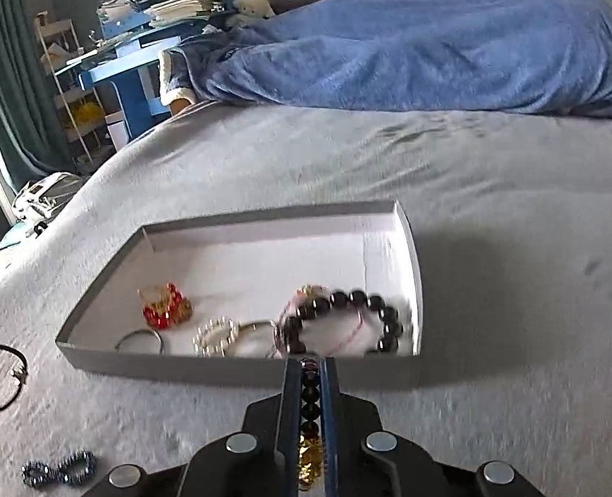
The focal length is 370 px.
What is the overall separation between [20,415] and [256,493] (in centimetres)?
31.6

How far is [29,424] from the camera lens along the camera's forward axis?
22.7 centimetres

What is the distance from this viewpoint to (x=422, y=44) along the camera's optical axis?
832 millimetres

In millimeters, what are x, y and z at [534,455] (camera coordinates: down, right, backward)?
(117, 135, -162)

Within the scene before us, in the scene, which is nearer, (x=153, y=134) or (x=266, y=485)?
(x=266, y=485)

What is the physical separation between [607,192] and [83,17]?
98.27 inches

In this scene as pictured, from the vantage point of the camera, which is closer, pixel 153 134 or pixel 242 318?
pixel 242 318

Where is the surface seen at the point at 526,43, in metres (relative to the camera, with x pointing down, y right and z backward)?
(-0.524, 0.540, -0.705)

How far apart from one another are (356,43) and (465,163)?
0.593m

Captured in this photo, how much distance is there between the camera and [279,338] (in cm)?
27.5

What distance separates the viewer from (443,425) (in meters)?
0.196

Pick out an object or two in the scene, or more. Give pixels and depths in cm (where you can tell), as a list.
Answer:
- large dark bead bracelet [342,320]
- pearl bracelet [218,338]
- blue-green bead bracelet [60,471]
- dark purple bead bracelet [310,399]
- thin dark ring [139,341]
- grey cardboard tray [166,365]: 24.0 cm

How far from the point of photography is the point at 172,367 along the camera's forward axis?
0.239m

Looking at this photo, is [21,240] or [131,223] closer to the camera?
[131,223]

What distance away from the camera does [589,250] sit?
0.303 m

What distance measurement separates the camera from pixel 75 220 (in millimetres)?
544

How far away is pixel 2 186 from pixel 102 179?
1537mm

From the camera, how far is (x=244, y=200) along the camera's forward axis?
50.8 cm
